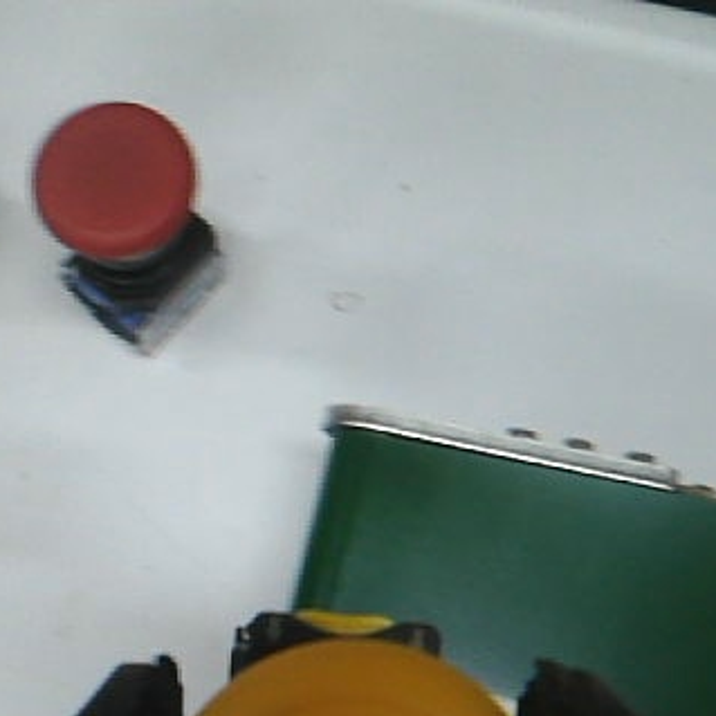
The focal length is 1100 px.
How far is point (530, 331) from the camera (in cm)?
32.9
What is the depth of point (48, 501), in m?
0.313
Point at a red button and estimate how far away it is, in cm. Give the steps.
Location: (115, 180)
Edge pixels: (34, 181), (194, 181)
Size in the image = 194 − 34 = 160 px
Actual size ≈ 3.6 cm
Depth = focal length × actual size / size in the image = 1100 × 3.6 / 160 = 24.8 cm
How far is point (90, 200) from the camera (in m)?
0.253
